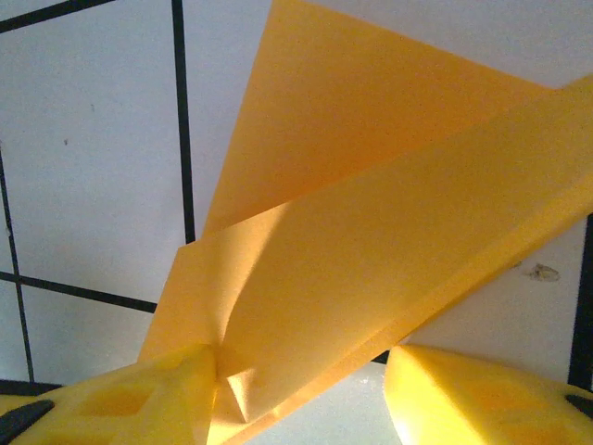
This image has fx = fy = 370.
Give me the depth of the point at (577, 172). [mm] 65
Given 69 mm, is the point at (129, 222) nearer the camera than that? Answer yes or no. No.
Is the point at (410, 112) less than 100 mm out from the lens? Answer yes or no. Yes.
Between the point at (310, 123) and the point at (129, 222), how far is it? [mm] 73
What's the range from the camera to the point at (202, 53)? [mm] 100
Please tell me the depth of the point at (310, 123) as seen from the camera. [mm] 88
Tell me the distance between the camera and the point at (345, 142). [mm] 85
